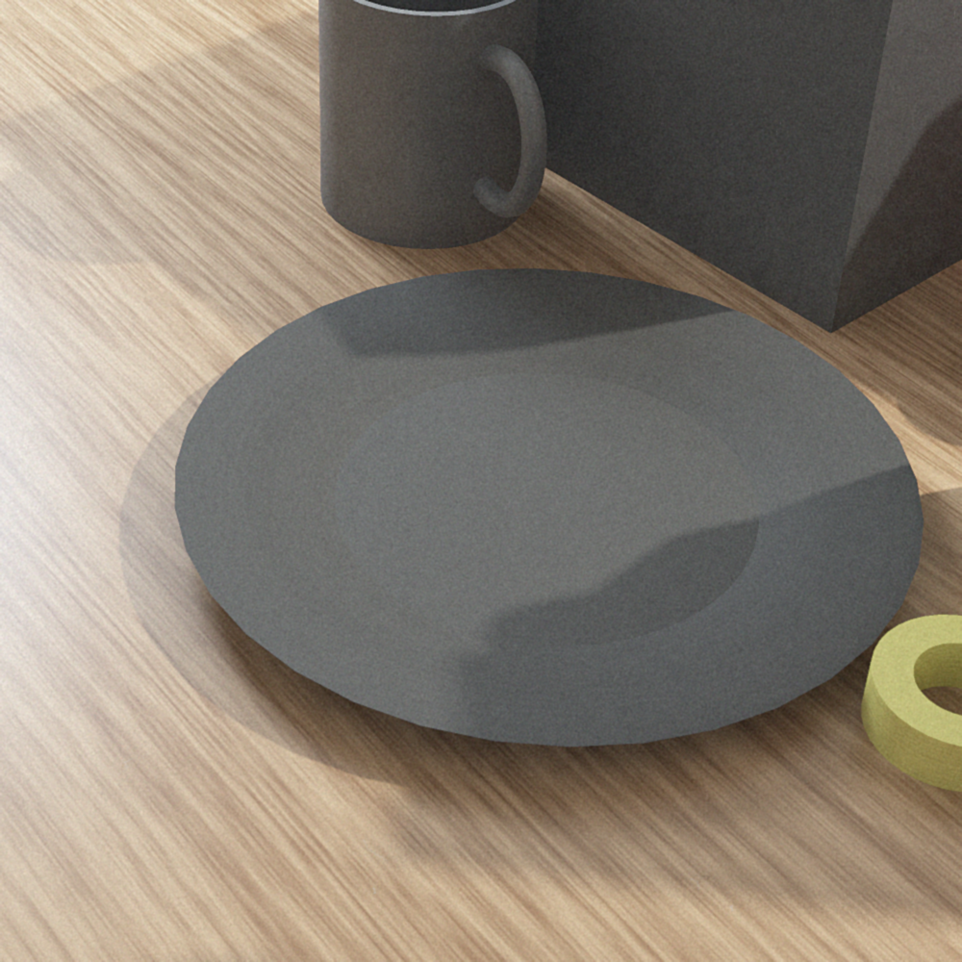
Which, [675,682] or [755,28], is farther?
[755,28]

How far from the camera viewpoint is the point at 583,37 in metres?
0.817

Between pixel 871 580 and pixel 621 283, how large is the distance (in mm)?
182

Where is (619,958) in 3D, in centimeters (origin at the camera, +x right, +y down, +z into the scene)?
(3.8, 13.0, 54.3)

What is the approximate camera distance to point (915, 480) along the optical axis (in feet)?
2.250

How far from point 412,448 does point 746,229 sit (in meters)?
0.179

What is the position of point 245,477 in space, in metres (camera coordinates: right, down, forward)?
(-0.080, -0.001, 0.678)

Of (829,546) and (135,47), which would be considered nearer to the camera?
(829,546)

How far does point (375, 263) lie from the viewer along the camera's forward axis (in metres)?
0.805

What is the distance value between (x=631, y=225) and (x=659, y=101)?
0.059 m

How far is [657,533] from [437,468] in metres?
0.082

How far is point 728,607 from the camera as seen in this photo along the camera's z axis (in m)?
0.646

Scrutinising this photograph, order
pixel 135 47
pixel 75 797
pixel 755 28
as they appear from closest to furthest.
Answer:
pixel 75 797
pixel 755 28
pixel 135 47

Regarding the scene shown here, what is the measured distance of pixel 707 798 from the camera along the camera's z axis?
589mm

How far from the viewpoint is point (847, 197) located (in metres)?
0.744

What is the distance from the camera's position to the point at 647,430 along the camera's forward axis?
28.35 inches

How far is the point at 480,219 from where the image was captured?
814 mm
